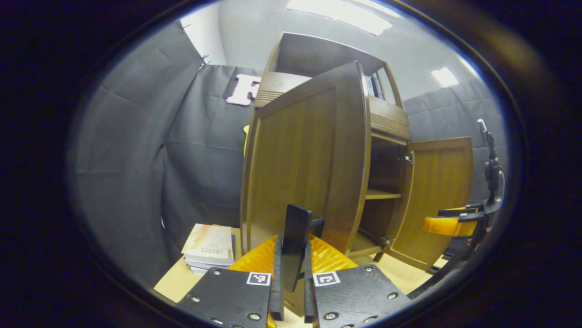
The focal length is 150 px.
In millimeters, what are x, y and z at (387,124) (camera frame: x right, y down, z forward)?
(359, -175, 430)

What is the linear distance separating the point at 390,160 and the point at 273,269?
26.77 inches

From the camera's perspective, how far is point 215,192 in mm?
806

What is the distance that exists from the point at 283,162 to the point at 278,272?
19.4cm

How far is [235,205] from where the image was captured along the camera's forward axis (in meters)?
0.855

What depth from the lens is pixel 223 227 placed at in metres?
0.626

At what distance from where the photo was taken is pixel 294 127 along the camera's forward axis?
22.7 cm

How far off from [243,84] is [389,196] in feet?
4.039

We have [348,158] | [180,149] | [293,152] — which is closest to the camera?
[348,158]

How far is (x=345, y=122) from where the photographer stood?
146 mm

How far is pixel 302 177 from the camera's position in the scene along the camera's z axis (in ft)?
0.648

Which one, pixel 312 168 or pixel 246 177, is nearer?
pixel 312 168

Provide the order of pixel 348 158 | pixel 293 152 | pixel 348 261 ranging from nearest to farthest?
pixel 348 261 → pixel 348 158 → pixel 293 152

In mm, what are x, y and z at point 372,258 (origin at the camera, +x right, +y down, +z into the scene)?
(421, 541, 515)

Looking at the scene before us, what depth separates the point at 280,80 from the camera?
1.223 feet

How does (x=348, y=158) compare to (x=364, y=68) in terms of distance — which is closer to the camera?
(x=348, y=158)

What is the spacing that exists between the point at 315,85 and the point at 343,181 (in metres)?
0.168

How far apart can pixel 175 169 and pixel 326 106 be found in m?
0.913

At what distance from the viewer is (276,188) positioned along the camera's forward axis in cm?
25.3

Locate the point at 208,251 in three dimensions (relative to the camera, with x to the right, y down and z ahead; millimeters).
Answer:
(-286, 337, 361)

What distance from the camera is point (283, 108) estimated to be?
0.863 ft

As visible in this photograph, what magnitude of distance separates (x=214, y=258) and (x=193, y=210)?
53.4 centimetres

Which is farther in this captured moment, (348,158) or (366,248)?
(366,248)
